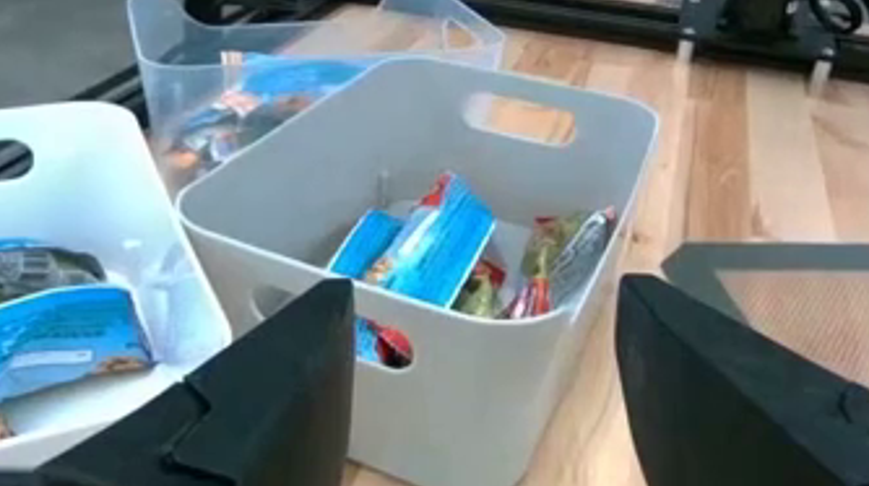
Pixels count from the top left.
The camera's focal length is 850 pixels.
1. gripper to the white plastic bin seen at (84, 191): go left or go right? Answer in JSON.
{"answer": "left"}
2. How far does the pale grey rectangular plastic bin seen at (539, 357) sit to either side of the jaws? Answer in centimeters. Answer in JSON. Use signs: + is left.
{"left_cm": -2.6}
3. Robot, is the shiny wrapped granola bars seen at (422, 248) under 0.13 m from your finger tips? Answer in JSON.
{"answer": false}
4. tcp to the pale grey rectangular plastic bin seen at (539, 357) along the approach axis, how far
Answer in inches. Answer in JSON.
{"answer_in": 4.7}
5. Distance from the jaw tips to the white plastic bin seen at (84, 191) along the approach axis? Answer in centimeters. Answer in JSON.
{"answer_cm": 24.1}
